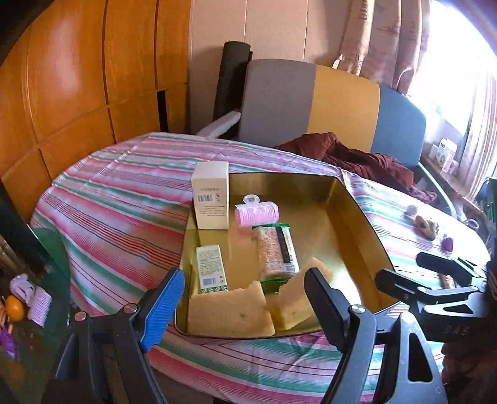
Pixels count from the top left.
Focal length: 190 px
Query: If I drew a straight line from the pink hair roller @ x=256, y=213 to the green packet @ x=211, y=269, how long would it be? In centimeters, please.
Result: 11.9 centimeters
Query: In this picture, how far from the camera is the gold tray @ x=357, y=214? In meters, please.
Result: 0.288 meters
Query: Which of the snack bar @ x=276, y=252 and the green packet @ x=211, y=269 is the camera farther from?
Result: the snack bar
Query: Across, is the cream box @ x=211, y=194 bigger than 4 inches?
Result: no
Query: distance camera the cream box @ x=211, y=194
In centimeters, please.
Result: 26.6 centimeters
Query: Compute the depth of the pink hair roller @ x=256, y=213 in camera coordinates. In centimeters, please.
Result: 29.8 centimeters
